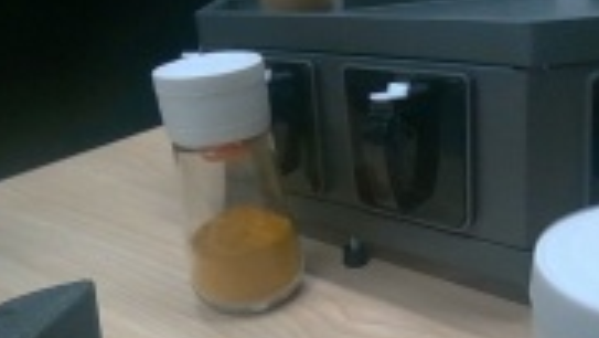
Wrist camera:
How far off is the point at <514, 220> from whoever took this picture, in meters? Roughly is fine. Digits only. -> 0.39
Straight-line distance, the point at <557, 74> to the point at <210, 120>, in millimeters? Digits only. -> 191
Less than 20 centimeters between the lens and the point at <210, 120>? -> Nope.
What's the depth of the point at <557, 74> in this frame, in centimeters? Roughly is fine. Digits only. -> 35
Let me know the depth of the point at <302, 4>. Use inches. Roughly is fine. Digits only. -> 21
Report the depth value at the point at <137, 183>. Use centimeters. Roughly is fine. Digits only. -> 75
